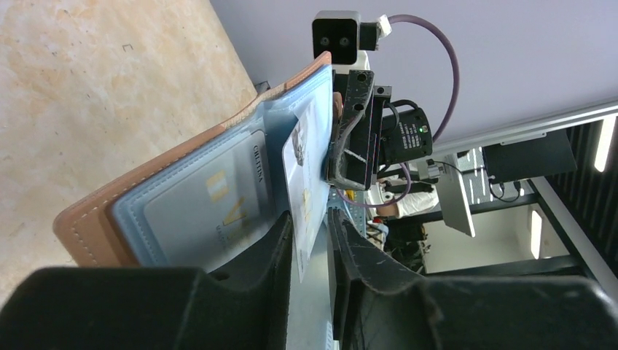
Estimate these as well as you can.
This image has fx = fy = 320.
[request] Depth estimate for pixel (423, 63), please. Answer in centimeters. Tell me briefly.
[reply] The z-distance from the camera to pixel (423, 63) is 66.7 centimeters.
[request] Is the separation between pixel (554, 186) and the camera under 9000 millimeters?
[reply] Yes
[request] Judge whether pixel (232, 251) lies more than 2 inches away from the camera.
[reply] Yes
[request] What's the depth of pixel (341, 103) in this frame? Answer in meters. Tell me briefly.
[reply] The distance from the camera to pixel (341, 103) is 0.247 meters.
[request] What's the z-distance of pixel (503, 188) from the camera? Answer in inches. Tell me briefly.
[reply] Relative to the camera, pixel (503, 188) sits at a depth of 36.4 inches.
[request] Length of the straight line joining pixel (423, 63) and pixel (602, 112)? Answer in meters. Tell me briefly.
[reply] The estimated distance from pixel (602, 112) to pixel (423, 63) is 0.413 meters.
